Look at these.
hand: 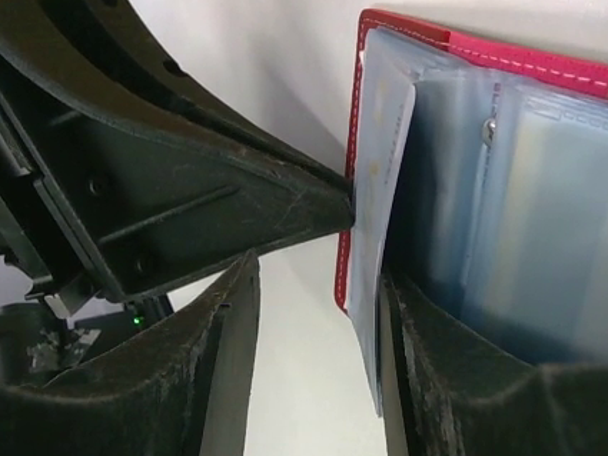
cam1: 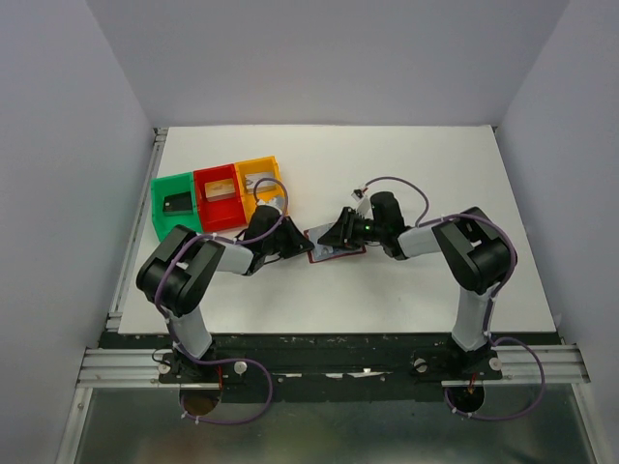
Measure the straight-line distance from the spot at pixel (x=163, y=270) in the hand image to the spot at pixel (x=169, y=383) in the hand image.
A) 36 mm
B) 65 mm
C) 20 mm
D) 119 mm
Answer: D)
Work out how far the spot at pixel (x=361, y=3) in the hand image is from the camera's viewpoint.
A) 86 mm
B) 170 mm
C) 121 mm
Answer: B)
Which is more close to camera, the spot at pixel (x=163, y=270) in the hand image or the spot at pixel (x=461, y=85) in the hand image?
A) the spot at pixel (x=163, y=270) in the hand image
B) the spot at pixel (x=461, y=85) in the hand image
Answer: B)
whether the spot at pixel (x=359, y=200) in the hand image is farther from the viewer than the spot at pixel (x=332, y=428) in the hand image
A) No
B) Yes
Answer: A)
